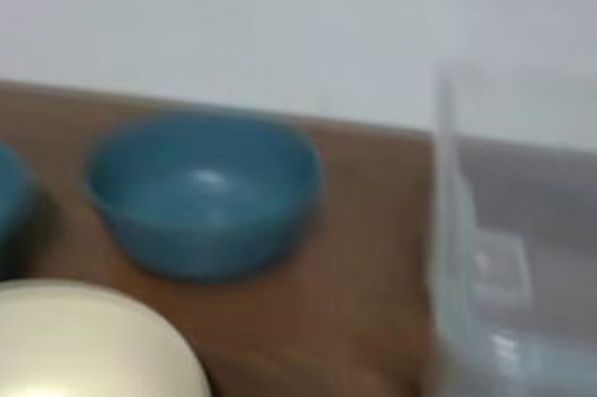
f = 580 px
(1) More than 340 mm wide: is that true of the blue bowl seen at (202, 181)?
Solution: no
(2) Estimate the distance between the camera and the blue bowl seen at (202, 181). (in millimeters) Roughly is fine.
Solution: around 493 mm
